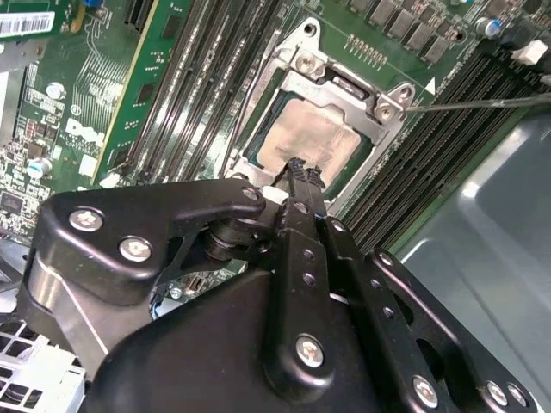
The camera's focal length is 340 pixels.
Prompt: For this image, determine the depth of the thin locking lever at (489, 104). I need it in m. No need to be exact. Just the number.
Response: 0.12

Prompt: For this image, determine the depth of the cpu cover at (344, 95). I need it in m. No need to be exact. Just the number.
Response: 0.16

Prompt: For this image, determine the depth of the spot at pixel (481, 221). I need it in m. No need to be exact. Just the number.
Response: 0.18

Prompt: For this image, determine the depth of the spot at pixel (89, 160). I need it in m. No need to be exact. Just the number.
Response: 0.18

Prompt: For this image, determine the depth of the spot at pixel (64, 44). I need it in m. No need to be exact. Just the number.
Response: 0.15

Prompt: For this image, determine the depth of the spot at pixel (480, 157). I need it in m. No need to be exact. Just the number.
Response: 0.19

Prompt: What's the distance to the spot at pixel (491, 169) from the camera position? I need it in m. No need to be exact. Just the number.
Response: 0.19

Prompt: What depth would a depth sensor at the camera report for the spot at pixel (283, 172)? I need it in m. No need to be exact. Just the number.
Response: 0.17

